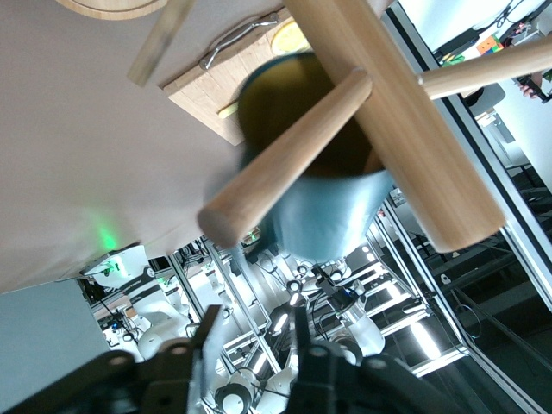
Find out if the cup at (328, 208) is farther than 24 cm from the camera
(Y/N) Answer: N
Give the depth of pixel (179, 78) relative to the camera. I need it in centimetres. Round it. Tell me briefly. Answer: Depth: 45 cm.
Pixel (300, 202) is how far from the camera, in centimetres? Round it. Tell me briefly. Answer: Somewhere near 15 cm.
Can you tell how far pixel (103, 53) is from the camera, in centimetres? Round it. Tell me briefly. Answer: 35 cm or so.
